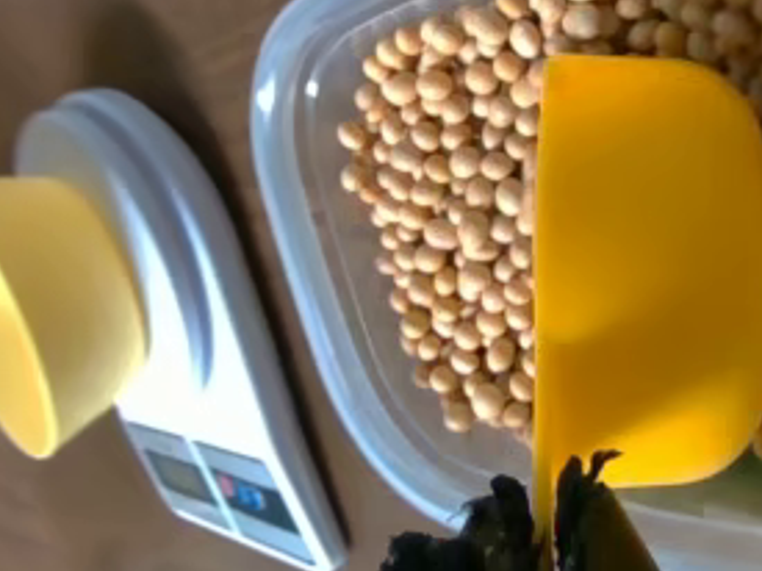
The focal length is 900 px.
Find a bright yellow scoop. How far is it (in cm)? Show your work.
Position in the image: (652, 192)
Edge pixels: (655, 59), (655, 483)
Apparent span = 483 - 59 = 424 px
Physical span ≈ 5.7 cm
Depth = focal length × physical span / apparent span = 900 × 5.7 / 424 = 12.1 cm
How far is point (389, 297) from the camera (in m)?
0.20
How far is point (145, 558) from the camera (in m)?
0.59
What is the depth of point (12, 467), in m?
0.76
